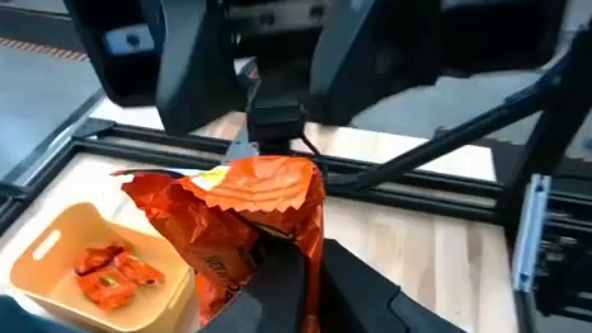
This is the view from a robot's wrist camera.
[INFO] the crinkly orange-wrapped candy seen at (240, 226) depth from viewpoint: 9.5 cm
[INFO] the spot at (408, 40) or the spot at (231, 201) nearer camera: the spot at (231, 201)
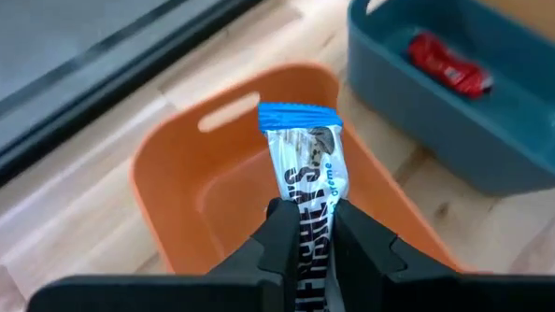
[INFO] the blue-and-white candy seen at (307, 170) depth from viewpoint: 10.5 cm
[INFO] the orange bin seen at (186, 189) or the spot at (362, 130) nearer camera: the orange bin seen at (186, 189)
